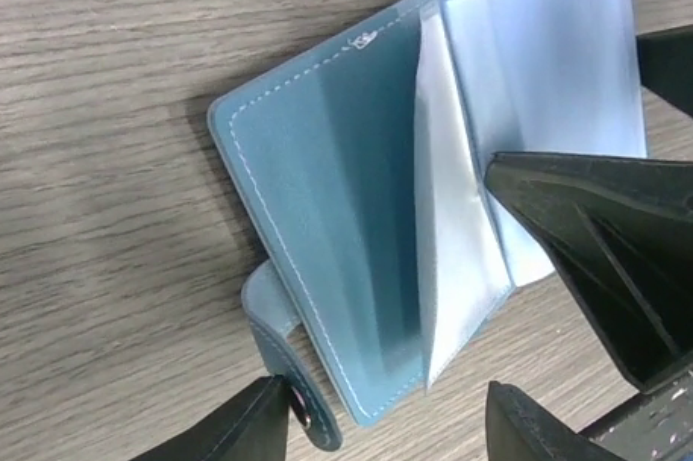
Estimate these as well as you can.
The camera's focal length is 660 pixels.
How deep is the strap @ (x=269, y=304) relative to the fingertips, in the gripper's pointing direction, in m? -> 0.03 m.
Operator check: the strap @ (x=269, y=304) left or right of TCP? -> Left.
